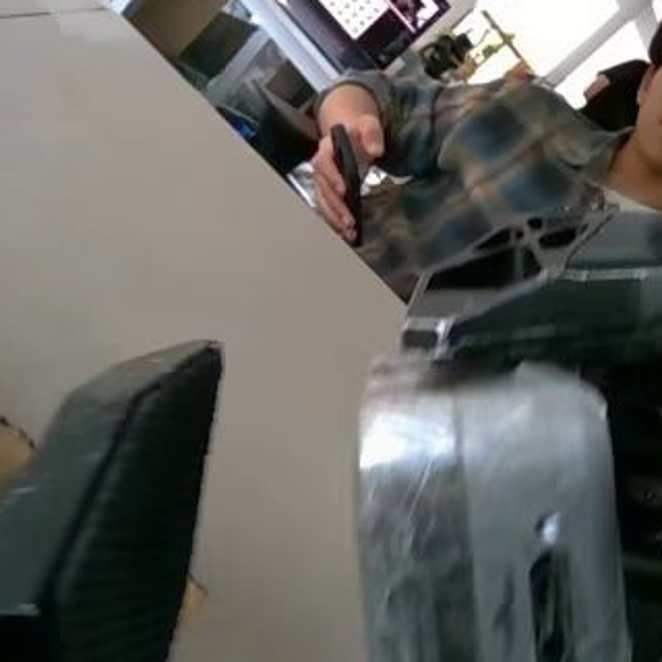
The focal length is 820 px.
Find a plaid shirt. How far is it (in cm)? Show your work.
Location: (495, 152)
Endpoints: (378, 186), (608, 161)
Size in pixels = √((608 − 378)² + (186 − 161)²) = 231 px
Real size ≈ 29.6 cm
Depth = focal length × real size / size in pixels = 820 × 29.6 / 231 = 105.1 cm
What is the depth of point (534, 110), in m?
1.017
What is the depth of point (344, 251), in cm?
65.9
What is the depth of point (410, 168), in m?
1.092
